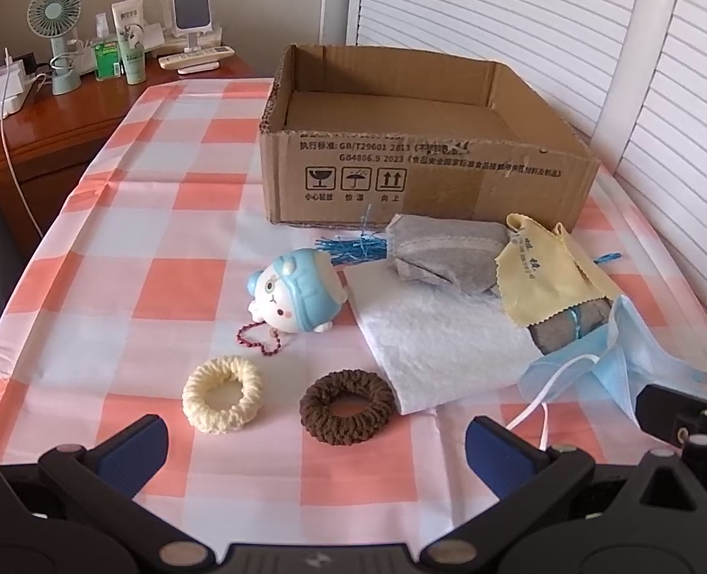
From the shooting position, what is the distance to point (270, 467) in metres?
0.21

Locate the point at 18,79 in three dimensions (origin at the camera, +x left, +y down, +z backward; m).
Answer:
(0.571, -0.378, -0.578)

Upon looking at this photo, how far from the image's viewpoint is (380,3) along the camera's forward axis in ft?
2.92

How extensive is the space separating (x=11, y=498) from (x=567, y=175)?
36.1cm

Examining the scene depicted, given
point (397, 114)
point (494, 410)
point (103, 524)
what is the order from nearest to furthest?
point (103, 524) → point (494, 410) → point (397, 114)

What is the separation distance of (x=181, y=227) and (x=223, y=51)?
57.0cm

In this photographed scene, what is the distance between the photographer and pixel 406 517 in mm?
194

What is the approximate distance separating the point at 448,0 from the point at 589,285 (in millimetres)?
676

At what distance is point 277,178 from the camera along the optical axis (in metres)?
0.30

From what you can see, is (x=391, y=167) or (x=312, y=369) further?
(x=391, y=167)

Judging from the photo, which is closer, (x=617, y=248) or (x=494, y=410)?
(x=494, y=410)

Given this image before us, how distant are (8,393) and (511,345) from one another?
30.3cm

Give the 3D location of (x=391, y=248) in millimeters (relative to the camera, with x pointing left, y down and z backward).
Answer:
(-25, -26, -308)

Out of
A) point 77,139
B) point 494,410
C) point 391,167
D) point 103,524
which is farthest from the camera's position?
point 77,139

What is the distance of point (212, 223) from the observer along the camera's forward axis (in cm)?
33.4

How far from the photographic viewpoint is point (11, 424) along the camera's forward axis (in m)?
0.20

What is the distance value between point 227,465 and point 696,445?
7.80 inches

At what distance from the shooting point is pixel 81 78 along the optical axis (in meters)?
0.71

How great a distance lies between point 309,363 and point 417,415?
6.7 centimetres

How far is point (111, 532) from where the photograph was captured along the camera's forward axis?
0.06 metres

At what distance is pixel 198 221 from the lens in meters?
0.34

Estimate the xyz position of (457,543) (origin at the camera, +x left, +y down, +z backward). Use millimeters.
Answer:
(-17, 39, -61)

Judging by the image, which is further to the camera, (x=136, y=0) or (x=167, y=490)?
(x=136, y=0)
